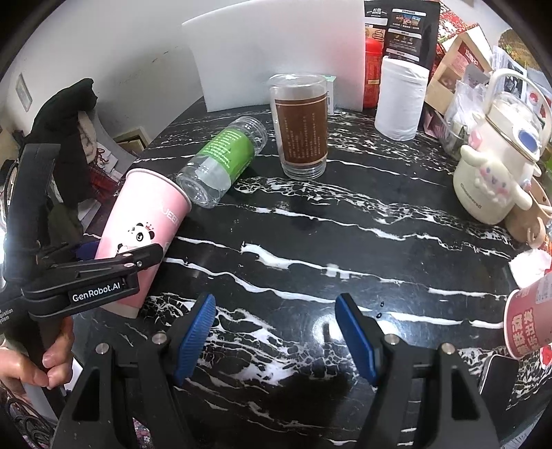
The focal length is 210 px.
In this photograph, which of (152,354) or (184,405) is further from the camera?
(184,405)

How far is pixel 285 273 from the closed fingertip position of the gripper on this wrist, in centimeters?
6.3

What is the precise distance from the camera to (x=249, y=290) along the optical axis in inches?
7.36

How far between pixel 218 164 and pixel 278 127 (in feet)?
0.25

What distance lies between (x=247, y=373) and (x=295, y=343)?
4.7 centimetres

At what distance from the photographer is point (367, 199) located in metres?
0.22

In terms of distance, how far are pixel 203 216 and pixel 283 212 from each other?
0.10m

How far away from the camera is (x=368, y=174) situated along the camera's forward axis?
9.62 inches

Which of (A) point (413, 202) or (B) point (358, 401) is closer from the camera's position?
(B) point (358, 401)

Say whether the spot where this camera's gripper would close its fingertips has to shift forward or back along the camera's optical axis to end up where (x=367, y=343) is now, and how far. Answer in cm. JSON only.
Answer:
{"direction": "back", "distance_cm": 5.6}

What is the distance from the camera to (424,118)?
0.28 meters

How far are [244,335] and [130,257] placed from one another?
11.2 cm

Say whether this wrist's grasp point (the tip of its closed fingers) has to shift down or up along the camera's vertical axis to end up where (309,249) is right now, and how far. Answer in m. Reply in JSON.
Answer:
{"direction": "up", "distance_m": 0.026}

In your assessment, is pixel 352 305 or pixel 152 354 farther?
pixel 352 305

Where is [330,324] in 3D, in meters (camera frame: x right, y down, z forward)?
(0.046, 0.070, 0.161)

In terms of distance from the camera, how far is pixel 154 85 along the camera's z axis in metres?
0.57

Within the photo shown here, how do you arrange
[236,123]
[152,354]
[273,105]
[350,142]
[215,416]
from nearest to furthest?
[152,354], [215,416], [273,105], [236,123], [350,142]

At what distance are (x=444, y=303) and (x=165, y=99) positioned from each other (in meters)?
0.98

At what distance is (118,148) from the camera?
0.73 m

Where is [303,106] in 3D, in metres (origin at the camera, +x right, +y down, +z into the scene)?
(0.026, -0.121, 0.167)

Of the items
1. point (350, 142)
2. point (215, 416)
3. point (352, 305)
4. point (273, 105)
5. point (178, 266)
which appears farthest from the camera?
point (350, 142)

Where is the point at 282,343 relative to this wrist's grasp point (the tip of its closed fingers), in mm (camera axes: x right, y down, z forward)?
(5, 49, 29)

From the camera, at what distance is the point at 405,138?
0.907ft

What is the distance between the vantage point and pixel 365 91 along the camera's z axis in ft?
1.00

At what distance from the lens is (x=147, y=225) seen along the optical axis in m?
0.17

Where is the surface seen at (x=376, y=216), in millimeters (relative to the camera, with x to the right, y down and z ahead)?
(110, -24, 209)

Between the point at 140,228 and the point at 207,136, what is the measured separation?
269 millimetres
